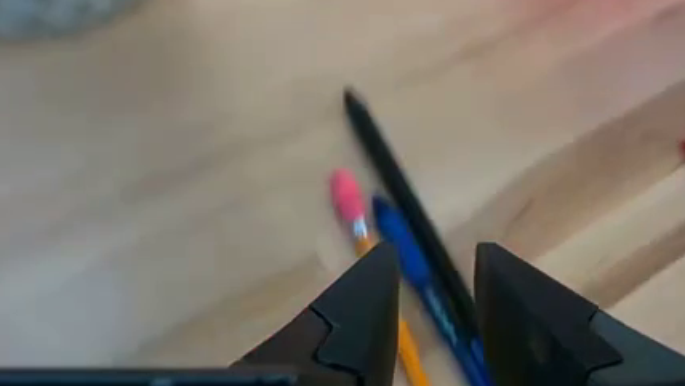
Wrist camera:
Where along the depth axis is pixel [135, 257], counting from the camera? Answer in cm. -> 22.2 centimetres
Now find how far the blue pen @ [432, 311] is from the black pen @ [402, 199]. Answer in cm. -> 5.4 centimetres
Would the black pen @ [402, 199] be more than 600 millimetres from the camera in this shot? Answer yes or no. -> no
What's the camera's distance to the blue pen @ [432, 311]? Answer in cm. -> 24.1 centimetres
